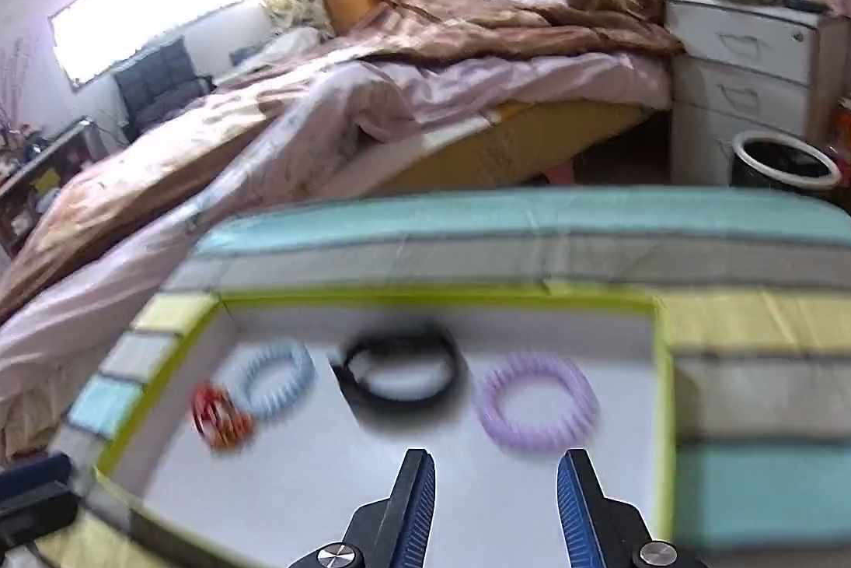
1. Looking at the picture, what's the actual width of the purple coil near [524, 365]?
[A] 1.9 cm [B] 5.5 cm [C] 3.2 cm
[B] 5.5 cm
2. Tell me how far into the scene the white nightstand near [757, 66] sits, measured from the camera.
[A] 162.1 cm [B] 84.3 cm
[B] 84.3 cm
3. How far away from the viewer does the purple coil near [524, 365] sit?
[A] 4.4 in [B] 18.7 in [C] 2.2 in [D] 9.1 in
[D] 9.1 in
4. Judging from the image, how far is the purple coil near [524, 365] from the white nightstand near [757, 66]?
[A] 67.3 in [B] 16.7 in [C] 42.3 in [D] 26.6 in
[C] 42.3 in
